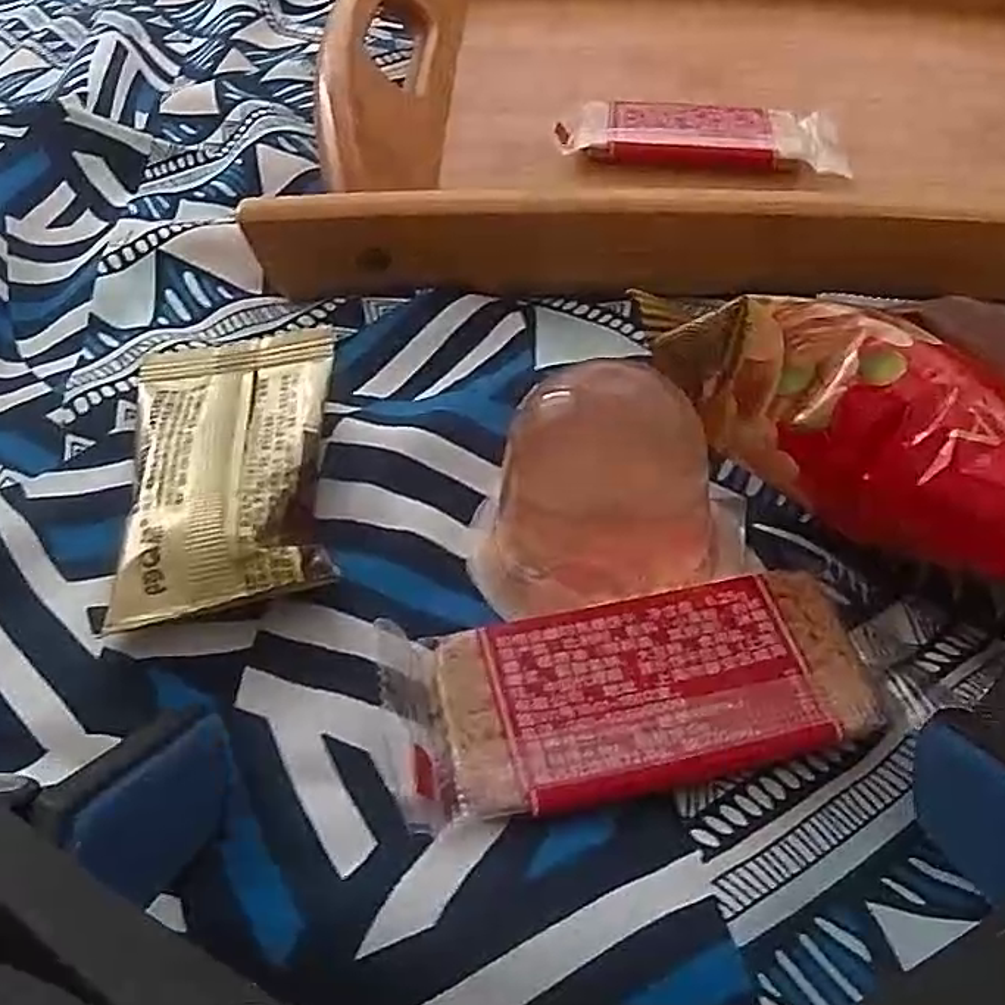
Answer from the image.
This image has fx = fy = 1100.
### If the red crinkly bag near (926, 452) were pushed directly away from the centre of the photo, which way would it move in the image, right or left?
right

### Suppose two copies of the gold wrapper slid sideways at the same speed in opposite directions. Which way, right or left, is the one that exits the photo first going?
left

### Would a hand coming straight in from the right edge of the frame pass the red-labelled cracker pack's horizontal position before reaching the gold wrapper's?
yes

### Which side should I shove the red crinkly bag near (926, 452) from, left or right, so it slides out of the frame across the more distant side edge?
right

